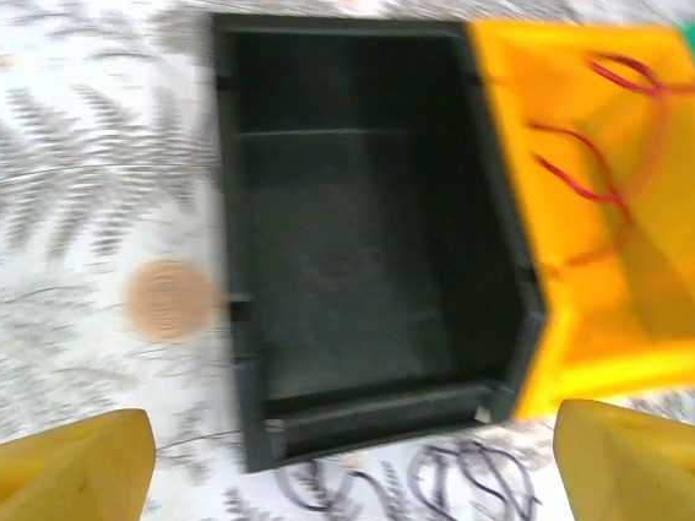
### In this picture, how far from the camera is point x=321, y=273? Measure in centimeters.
About 24.7 centimeters

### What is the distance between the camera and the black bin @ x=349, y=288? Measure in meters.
About 0.248 meters

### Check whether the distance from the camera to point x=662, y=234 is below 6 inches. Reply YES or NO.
NO

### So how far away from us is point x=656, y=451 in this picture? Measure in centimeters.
About 7.0 centimeters

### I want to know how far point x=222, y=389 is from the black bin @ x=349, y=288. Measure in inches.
About 3.1 inches

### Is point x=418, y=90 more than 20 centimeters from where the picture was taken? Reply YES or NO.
YES

